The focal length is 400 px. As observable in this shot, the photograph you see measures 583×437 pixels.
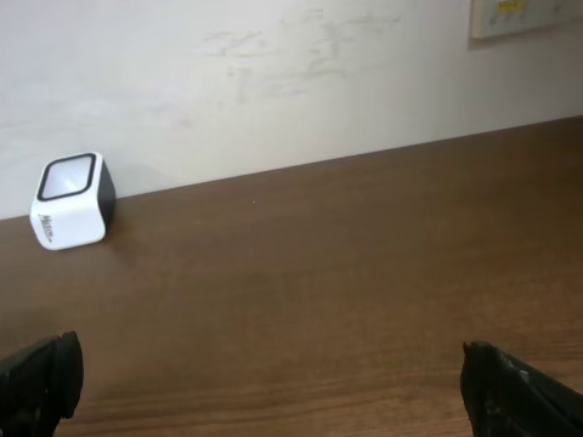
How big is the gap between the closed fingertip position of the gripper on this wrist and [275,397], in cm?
20.3

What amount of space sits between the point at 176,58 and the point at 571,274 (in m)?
0.509

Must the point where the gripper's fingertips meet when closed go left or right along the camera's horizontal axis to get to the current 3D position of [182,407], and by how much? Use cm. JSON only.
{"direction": "left", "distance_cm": 7.1}

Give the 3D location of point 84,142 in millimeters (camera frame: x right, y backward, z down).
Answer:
(-314, -573, -115)

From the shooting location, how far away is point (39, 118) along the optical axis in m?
0.548

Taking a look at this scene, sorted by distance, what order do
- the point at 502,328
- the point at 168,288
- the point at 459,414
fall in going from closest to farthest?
the point at 459,414, the point at 502,328, the point at 168,288

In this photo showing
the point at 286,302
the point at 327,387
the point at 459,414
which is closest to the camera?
the point at 459,414

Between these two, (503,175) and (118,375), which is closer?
(118,375)

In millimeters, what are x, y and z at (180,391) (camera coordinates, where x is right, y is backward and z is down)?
(-83, -288, 129)

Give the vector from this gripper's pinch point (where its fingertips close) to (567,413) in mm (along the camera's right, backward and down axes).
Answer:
(52, 28, -3)

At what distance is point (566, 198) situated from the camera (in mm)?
448

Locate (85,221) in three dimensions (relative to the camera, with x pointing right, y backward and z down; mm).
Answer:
(-265, -487, 4)

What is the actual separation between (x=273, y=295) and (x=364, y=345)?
9.9cm

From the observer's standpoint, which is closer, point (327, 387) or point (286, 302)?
point (327, 387)

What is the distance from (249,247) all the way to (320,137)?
0.806 ft

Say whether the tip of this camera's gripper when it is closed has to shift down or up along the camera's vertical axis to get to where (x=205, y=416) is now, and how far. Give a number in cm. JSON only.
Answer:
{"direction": "down", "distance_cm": 10.3}

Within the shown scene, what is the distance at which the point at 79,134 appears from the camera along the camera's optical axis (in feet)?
1.855

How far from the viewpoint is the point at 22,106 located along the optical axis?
53.6 cm

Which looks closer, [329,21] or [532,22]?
[329,21]

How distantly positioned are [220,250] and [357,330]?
19.2cm

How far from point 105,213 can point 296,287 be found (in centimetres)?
30.6

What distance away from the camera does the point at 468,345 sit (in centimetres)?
29.5

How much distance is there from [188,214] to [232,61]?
0.221 meters

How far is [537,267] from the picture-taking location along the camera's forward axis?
0.358 metres

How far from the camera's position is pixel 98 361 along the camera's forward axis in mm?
324

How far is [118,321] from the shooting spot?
1.193 ft

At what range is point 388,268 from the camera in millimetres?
382
